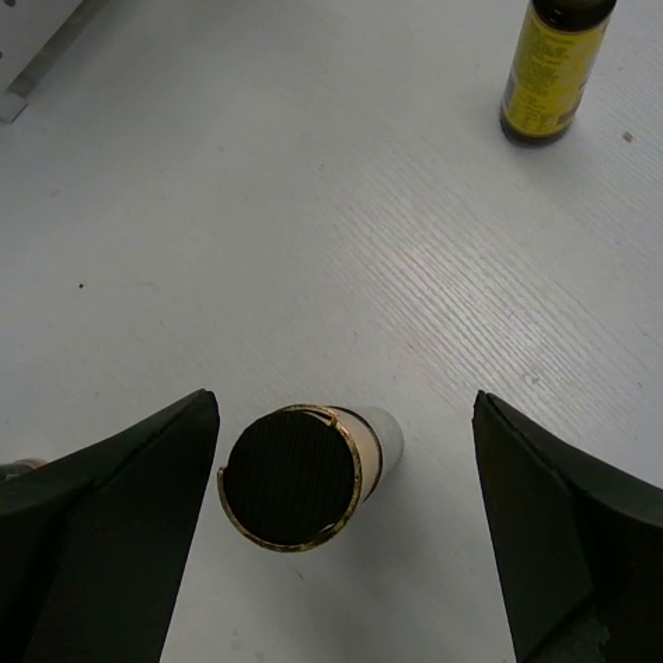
- Please report the left/right offset of the yellow-labelled bottle from the gripper. Answer in a sentence.
- Seen from the wrist camera, the yellow-labelled bottle is offset from the fingertips by 97 millimeters to the right.
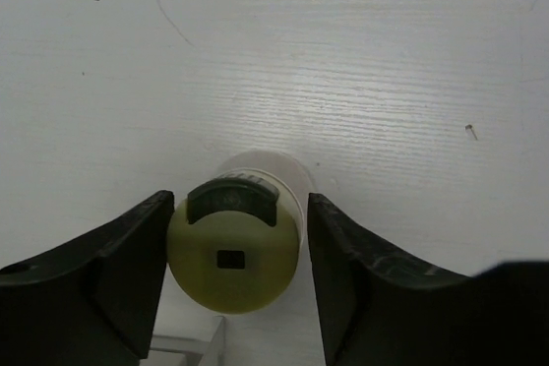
- Please report the left/right offset of the cream bottle from the gripper. Answer in a sentence.
- Seen from the wrist camera, the cream bottle is offset from the fingertips by 2 millimeters to the left.
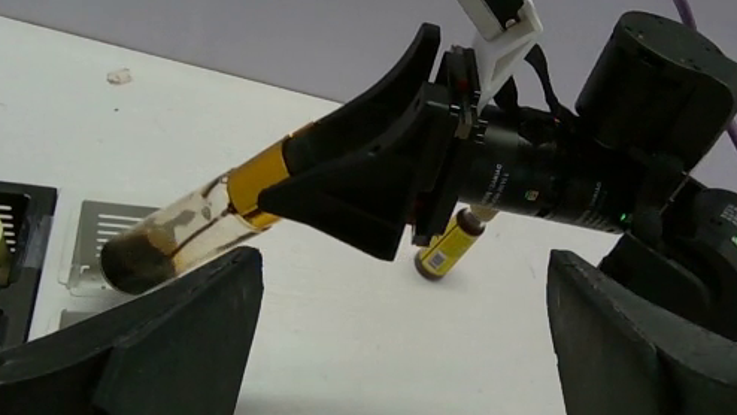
- Please report the left/right offset of the amber bottle seen at (203,221) from the gripper. Answer in a sentence.
- Seen from the wrist camera, the amber bottle seen at (203,221) is offset from the fingertips by 128 millimeters to the left.
